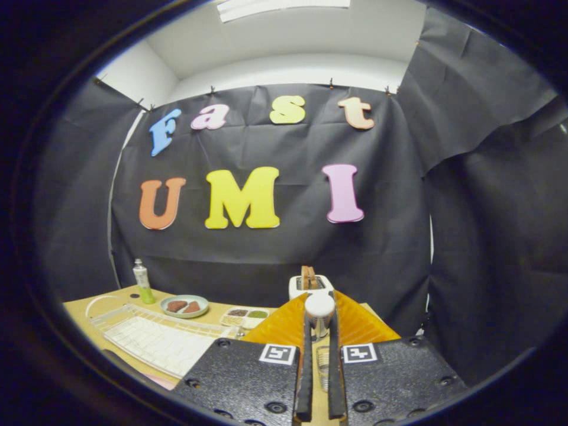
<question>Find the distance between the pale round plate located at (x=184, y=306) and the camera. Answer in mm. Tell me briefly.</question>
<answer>The pale round plate located at (x=184, y=306) sits about 584 mm away.</answer>
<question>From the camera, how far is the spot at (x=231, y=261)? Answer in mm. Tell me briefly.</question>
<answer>Around 787 mm.</answer>
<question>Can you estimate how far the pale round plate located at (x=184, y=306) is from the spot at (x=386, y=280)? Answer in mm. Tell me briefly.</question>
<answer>About 877 mm, straight-line.</answer>
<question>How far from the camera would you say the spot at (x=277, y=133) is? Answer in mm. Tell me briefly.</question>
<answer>Maybe 921 mm.</answer>
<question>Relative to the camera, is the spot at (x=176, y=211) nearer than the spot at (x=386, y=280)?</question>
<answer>no</answer>
